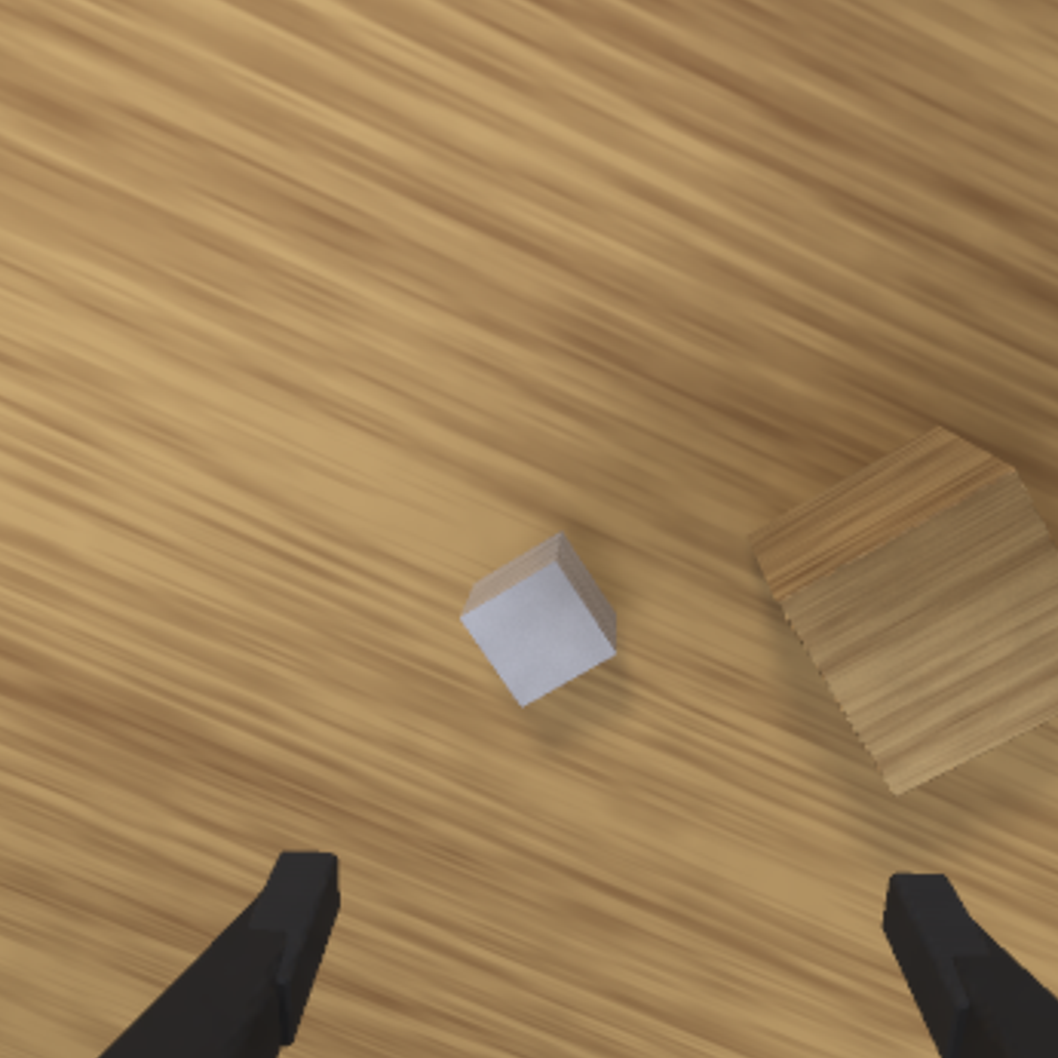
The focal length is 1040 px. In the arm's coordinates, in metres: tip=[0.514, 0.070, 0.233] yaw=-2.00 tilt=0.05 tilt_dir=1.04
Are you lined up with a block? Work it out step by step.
Block: at (933, 605)
Where the gripper would land: (615, 594)
Offset right in the image ≈ 0.070 m
Offset up in the image ≈ 0.020 m
Image right, in the arm's axes = (cos(yaw), sin(yaw)) = (cos(-2.00), sin(-2.00)) = (-0.416, -0.909)
Image up, in the arm's axes = (-sin(yaw), cos(yaw)) = (0.909, -0.416)
Move = offset right * image right + offset up * image up = 0.070 * (-0.416, -0.909) + 0.020 * (0.909, -0.416) = (-0.011, -0.072) m
New position = tip + move = (0.514, 0.070) + (-0.011, -0.072) = (0.503, -0.002) m
Distance to move = sqrt((-0.011)^2 + (-0.072)^2) = 0.073 m
Lined up (within 0.02 m)? 0.073 >= 0.02, so no
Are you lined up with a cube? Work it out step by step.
Cube: at (541, 621)
Where the gripper would land: (615, 594)
Offset right in the image ≈ -0.019 m
Offset up in the image ≈ 0.001 m
Image right, in the arm's axes = (cos(yaw), sin(yaw)) = (cos(-2.00), sin(-2.00)) = (-0.416, -0.909)
Image up, in the arm's axes = (-sin(yaw), cos(yaw)) = (0.909, -0.416)
Move = offset right * image right + offset up * image up = -0.019 * (-0.416, -0.909) + 0.001 * (0.909, -0.416) = (0.009, 0.017) m
New position = tip + move = (0.514, 0.070) + (0.009, 0.017) = (0.523, 0.087) m
Distance to move = sqrt(0.009^2 + 0.017^2) = 0.019 m
Lined up (within 0.02 m)? 0.019 < 0.02, so yes
